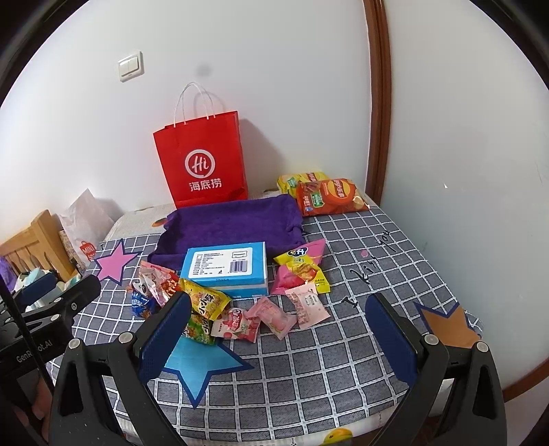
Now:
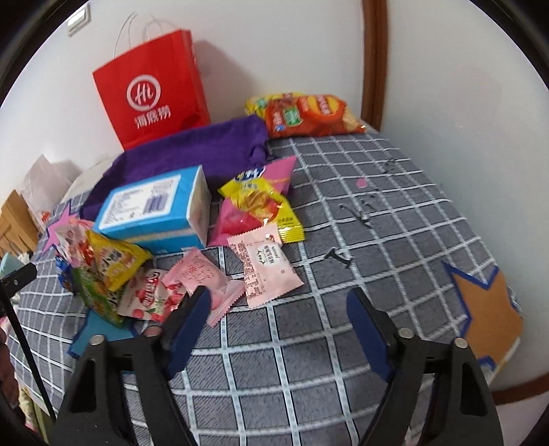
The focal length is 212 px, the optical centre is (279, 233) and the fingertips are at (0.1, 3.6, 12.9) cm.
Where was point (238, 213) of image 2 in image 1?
[291, 275]
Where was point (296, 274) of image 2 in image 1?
[326, 311]
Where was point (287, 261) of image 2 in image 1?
[321, 304]
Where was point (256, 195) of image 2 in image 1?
[303, 266]
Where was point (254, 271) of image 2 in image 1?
[303, 309]
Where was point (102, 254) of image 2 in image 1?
[199, 296]
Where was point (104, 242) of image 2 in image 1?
[198, 288]
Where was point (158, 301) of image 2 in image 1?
[243, 327]
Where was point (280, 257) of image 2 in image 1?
[317, 301]
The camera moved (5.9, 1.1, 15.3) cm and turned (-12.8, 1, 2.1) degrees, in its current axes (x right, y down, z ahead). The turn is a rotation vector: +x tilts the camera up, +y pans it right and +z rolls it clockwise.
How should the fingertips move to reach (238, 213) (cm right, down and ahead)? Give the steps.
Match in image 1: (291, 275)
Lens distortion: small
Corrected for the turn = (291, 275) rotated by (12.8, -1, -2.1) degrees = (288, 227)
Parallax in x = 288 - 238 = 50 px
Pixels from centre = 288 - 279 = 9 px
Depth = (focal length · move right - pixels from centre · move ahead) / parallax = (212 · 5.9 - 9 · 15.3) / 50 = (1250.8 - 137.7) / 50 = 1113.1 / 50 = 22.3 cm
Right of the camera = (x - centre x) · depth / focal length = (238 - 279) · 22.3 / 212 = -4.3 cm
Down from the camera = (y - centre y) · depth / focal length = (213 - 233) · 22.3 / 212 = -2.1 cm
From the fingertips = (right, down, depth) - fingertips = (-4.3, -2.1, 22.3) - (0.1, 3.6, 12.9) = (-4.4, -5.7, 9.4) cm
Between the fingers? no
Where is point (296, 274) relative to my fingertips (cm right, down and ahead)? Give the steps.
Match in image 1: (326, 311)
Lens distortion: too large to triangulate
Depth ≈ 19.8 cm
Right of the camera = (x - centre x) · depth / focal length = (296 - 279) · 19.8 / 212 = 1.6 cm
Down from the camera = (y - centre y) · depth / focal length = (274 - 233) · 19.8 / 212 = 3.8 cm
From the fingertips = (right, down, depth) - fingertips = (1.6, 3.8, 19.8) - (0.1, 3.6, 12.9) = (1.5, 0.2, 6.9) cm
Between the fingers? no
